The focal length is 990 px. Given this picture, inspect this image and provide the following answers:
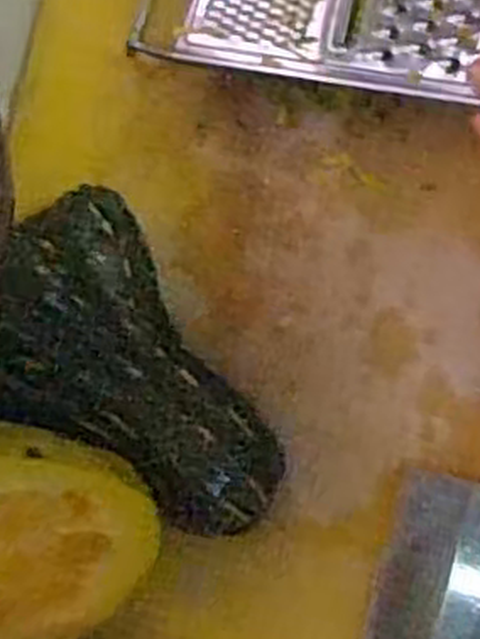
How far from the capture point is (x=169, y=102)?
0.525 m

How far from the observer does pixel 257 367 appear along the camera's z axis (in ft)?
1.618

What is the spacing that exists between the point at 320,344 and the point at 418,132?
0.121 m

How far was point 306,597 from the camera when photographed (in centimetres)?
48.2

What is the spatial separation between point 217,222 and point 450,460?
16.9cm

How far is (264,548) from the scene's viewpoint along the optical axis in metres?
0.482

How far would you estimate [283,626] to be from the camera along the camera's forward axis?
0.483 meters

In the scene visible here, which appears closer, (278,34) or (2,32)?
(278,34)

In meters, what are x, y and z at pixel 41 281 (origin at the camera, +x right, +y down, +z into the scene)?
(-0.090, -0.018, 0.462)

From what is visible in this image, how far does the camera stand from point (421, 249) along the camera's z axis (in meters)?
0.492

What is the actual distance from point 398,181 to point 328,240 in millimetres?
47

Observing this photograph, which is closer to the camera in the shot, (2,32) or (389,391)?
(389,391)

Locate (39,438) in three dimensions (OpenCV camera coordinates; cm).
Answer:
(-8.4, 5.0, 43.7)

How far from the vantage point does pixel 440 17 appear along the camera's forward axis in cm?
44.7

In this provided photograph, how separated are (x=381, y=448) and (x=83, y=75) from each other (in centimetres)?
25.5

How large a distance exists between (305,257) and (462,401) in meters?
0.107

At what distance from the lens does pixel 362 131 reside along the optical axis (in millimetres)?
505

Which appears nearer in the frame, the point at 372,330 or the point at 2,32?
the point at 372,330

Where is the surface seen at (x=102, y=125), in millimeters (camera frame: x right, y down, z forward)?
(-73, -104, 531)

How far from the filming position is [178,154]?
1.712ft

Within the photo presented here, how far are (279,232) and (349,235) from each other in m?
0.036
